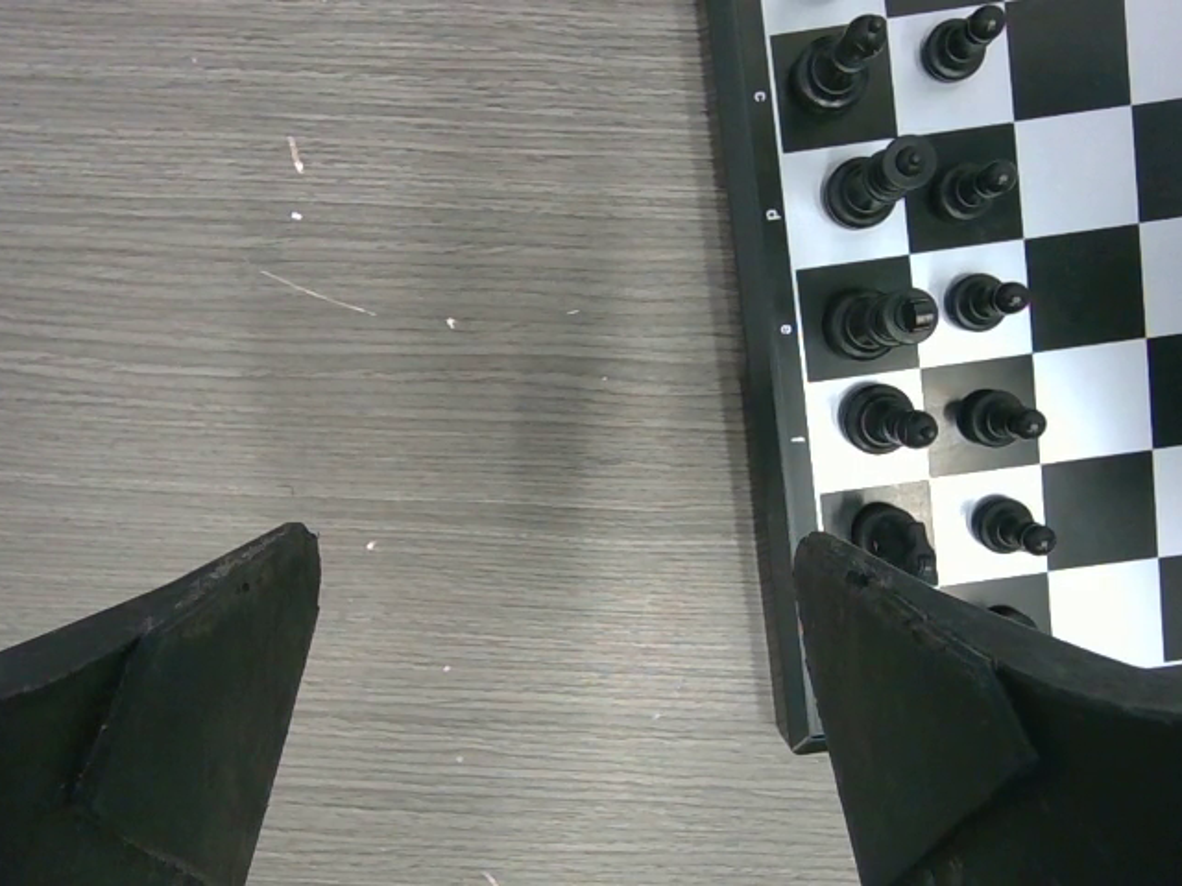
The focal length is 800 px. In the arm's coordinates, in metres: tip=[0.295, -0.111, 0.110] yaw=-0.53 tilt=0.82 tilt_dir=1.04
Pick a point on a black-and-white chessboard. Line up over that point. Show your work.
Black-and-white chessboard: at (1162, 106)
Spot straight below the gripper: (556, 489)
Gap right in the picture ≈ 0.163 m
Gap up in the picture ≈ 0.107 m
Picture right, in the arm's axes = (cos(yaw), sin(yaw)) = (cos(-0.53), sin(-0.53)) = (0.863, -0.506)
Picture up, in the arm's axes = (-sin(yaw), cos(yaw)) = (0.506, 0.863)
Move = gap right × picture right + gap up × picture up = 0.163 × (0.863, -0.506) + 0.107 × (0.506, 0.863) = (0.195, 0.010) m
Goal = tip + move = (0.295, -0.111) + (0.195, 0.010) = (0.490, -0.101) m
Length of the move = √(0.195² + 0.010²) = 0.195 m
Already lined up (within 0.02 m)? 0.195 ≥ 0.02, so no
